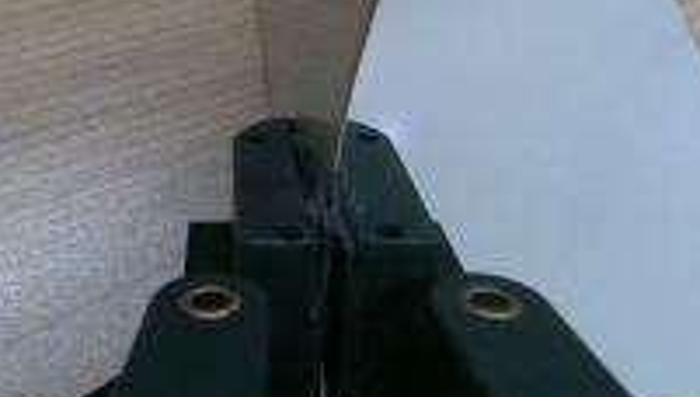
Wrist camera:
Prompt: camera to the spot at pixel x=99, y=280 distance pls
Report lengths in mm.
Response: It's roughly 103 millimetres from the lens.

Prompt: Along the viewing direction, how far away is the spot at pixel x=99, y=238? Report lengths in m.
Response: Depth: 0.11 metres.

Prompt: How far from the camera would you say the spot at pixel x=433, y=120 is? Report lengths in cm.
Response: Around 13 centimetres.

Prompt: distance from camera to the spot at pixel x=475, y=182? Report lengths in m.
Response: Roughly 0.13 metres.

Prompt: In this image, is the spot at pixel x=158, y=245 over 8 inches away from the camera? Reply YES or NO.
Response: NO

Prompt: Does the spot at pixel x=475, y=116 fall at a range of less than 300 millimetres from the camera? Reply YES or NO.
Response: YES

